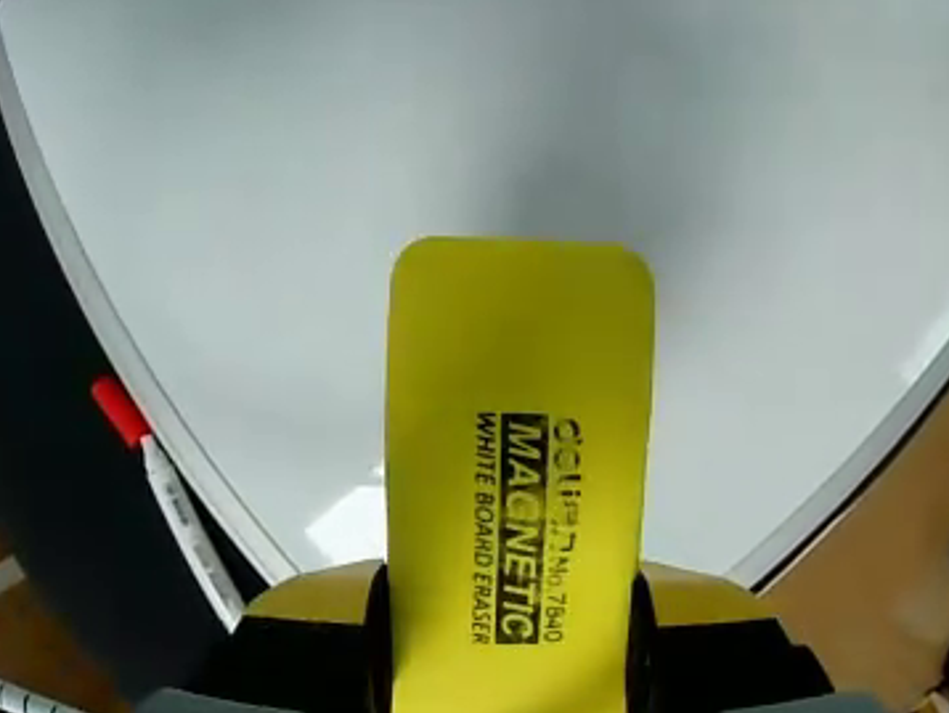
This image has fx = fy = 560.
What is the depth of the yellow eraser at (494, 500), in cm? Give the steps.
Real span ≈ 4.1 cm
Edge pixels: (388, 500), (640, 500)
Span in pixels = 640 - 388 = 252 px
Depth = focal length * real span / span in pixels = 560 * 4.1 / 252 = 9.1 cm
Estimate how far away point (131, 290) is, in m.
0.225
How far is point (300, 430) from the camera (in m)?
0.228
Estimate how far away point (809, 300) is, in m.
0.240
